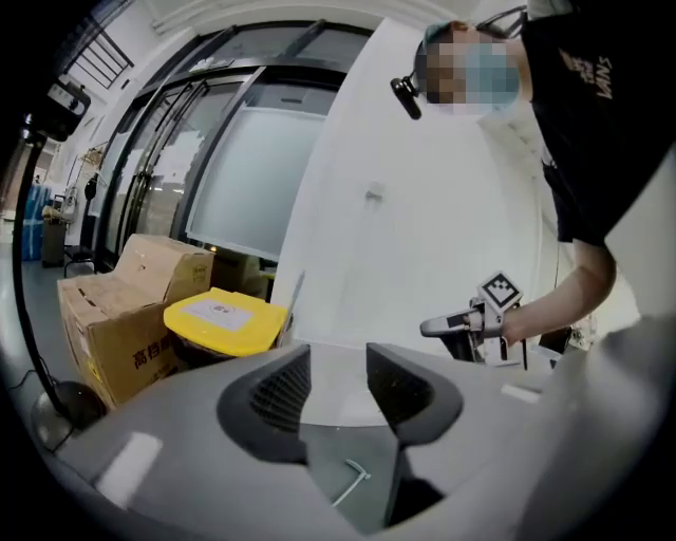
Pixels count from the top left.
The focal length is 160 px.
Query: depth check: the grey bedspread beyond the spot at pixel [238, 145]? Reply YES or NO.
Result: There isn't a grey bedspread in this view.
Query: Calculate the distance from the spot at pixel [242, 159] to the spot at pixel [210, 234]. (in centimetres)
Result: That's roughly 63.8 centimeters.
Query: As seen in the photo, which lies farther from the camera: the yellow bin lid or the spot at pixel [489, 264]?
Result: That's the spot at pixel [489, 264].
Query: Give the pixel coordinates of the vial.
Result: I don't see any vial in this image.
Query: Next: depth of the spot at pixel [465, 294] minus depth of the spot at pixel [359, 215]. (in centimetres)
Result: Something like 12.2 centimeters.
